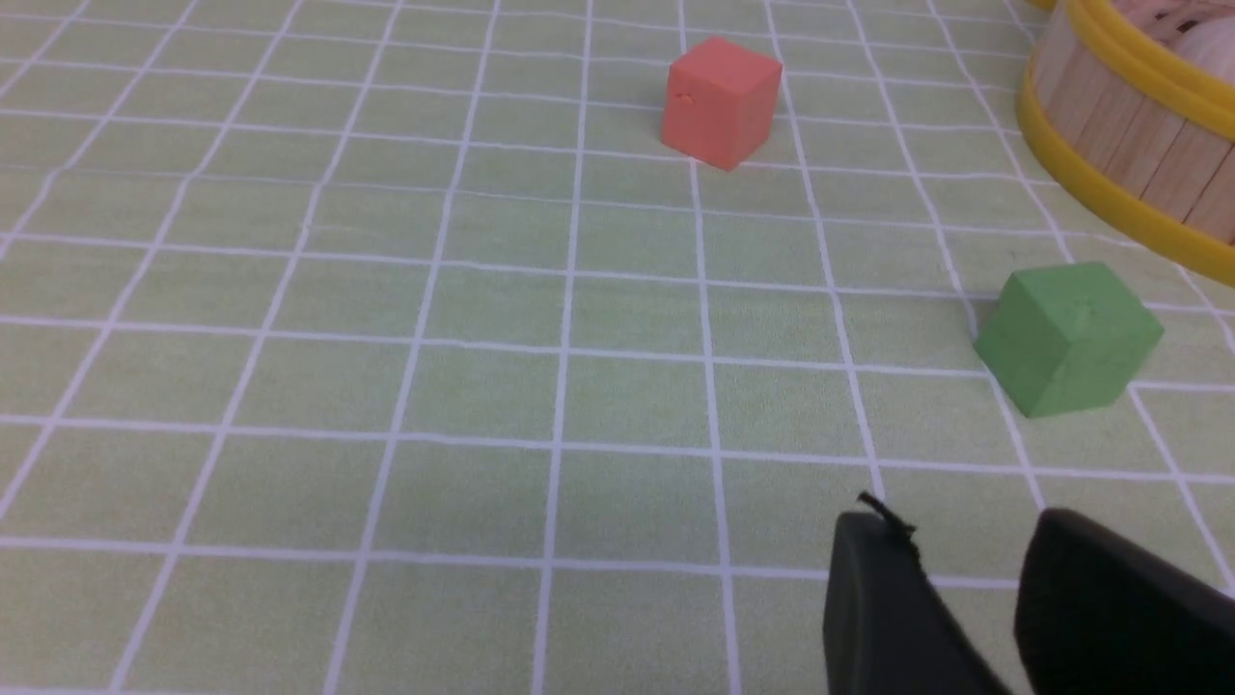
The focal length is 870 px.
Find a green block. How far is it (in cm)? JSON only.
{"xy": [1067, 338], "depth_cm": 26.1}
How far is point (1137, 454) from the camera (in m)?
0.275
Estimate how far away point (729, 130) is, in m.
0.353
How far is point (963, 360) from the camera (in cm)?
29.9
